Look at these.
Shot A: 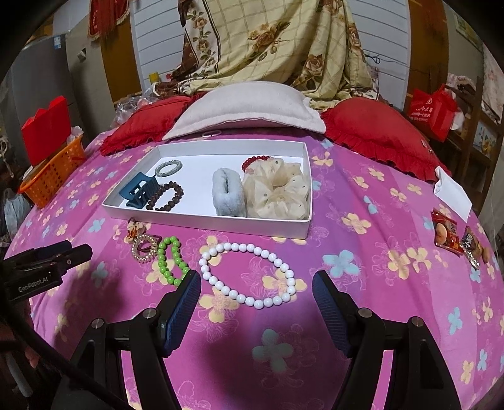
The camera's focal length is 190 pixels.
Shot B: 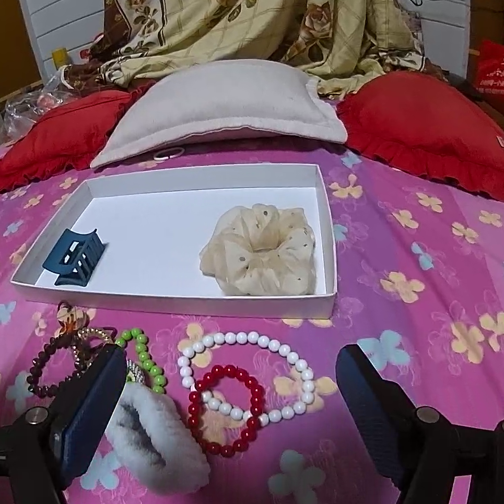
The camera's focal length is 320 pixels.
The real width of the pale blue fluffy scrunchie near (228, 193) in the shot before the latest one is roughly 0.036 m.
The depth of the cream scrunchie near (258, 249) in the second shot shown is 0.292 m.
